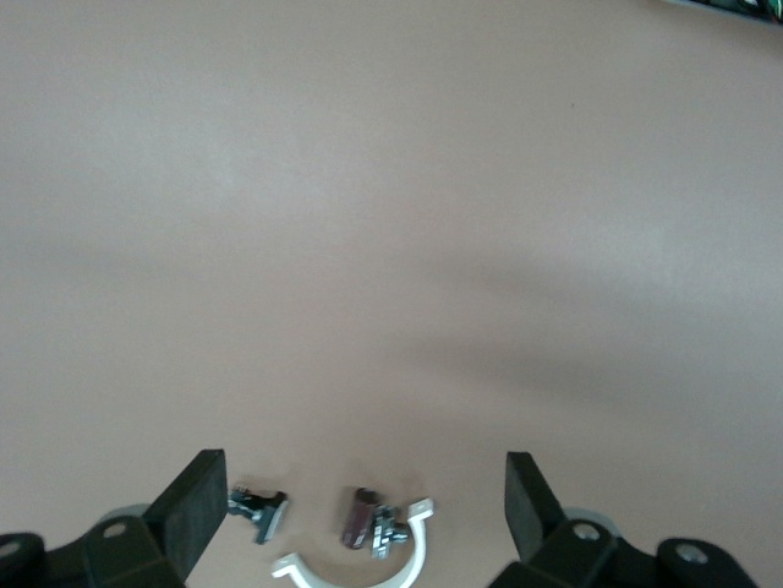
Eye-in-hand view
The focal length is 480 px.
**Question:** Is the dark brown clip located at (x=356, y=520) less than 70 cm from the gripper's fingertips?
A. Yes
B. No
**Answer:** A

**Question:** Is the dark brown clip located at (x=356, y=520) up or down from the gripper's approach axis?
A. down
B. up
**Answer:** A

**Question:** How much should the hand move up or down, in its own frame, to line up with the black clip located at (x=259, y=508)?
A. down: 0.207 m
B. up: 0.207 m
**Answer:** A

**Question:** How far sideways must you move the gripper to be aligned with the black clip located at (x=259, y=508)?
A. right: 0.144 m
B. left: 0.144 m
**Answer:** B

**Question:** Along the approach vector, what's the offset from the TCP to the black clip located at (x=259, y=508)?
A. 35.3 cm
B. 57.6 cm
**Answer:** A

